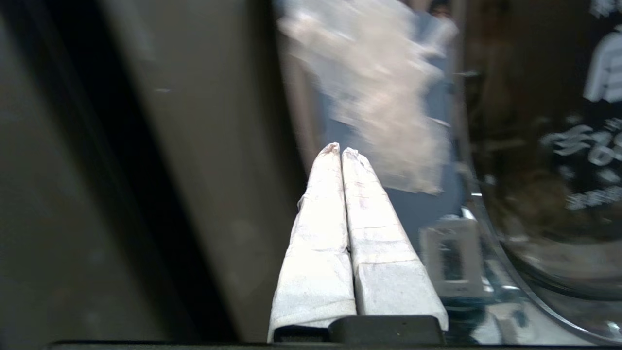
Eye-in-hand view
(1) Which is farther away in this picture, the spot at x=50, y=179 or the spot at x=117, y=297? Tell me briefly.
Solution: My answer is the spot at x=117, y=297.
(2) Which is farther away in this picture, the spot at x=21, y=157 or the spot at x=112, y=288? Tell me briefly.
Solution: My answer is the spot at x=112, y=288.
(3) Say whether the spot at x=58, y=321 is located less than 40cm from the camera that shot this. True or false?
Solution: True.
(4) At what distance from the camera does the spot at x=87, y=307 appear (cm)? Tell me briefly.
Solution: I'd estimate 20.2cm.
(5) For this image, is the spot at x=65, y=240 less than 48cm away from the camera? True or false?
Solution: True.
